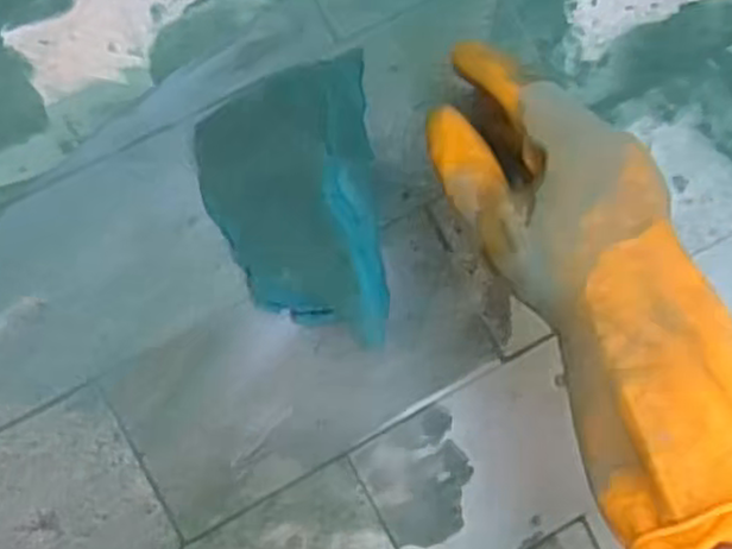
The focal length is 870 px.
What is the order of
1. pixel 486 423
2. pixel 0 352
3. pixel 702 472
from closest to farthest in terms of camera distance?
pixel 702 472
pixel 0 352
pixel 486 423

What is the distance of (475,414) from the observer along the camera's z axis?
0.50 meters

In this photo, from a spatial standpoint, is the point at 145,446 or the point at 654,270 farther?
the point at 145,446

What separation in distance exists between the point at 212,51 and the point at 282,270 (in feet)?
0.42

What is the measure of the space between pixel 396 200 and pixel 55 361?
0.20m

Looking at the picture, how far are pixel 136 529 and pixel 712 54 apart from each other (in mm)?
436

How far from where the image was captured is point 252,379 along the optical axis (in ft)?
1.54

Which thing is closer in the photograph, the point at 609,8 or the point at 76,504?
the point at 76,504

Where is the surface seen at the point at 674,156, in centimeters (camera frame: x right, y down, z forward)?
(18.4, -7.1, 53.1)

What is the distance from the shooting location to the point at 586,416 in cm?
36.9

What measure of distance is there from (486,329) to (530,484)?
0.09 metres

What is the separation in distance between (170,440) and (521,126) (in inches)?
9.52

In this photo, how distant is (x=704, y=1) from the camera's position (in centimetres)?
53.8

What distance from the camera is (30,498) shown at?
0.45 metres

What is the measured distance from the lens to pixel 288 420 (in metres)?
0.47

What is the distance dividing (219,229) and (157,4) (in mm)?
126

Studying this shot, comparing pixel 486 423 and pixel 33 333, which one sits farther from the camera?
pixel 486 423

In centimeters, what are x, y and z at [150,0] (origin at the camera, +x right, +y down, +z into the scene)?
(-11.6, -14.7, 46.3)

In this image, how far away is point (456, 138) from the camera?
1.318 ft

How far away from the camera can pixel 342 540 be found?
48.2 centimetres

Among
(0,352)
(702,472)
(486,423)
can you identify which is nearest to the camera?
(702,472)

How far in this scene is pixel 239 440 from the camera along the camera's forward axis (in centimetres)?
46.8

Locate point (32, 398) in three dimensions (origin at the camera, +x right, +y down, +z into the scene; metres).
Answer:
(-0.173, 0.065, 0.446)
